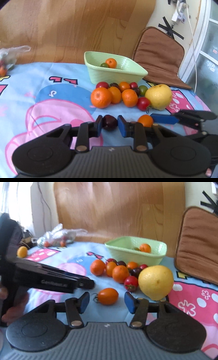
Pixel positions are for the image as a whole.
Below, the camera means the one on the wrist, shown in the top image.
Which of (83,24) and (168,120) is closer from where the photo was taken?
(168,120)

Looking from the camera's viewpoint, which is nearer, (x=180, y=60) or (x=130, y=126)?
(x=130, y=126)

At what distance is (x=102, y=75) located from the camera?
8.79 inches

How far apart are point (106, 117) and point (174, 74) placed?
1.840 ft

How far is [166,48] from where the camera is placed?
428 millimetres

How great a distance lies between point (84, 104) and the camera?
18.4 centimetres

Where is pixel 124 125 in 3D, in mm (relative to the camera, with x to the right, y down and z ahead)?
(15, 36, 110)

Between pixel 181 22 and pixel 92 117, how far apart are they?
63.2 cm

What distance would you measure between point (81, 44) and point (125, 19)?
197 millimetres

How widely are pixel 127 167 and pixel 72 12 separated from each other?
1.326 ft

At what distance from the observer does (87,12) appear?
261mm

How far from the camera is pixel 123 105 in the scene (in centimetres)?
20.8

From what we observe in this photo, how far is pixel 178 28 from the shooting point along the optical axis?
0.382m

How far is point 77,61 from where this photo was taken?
1.223 ft

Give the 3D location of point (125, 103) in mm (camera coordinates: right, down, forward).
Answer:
(27, 19, 197)

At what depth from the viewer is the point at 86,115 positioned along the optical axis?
16.4 centimetres

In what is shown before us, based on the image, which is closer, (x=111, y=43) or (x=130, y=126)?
(x=130, y=126)

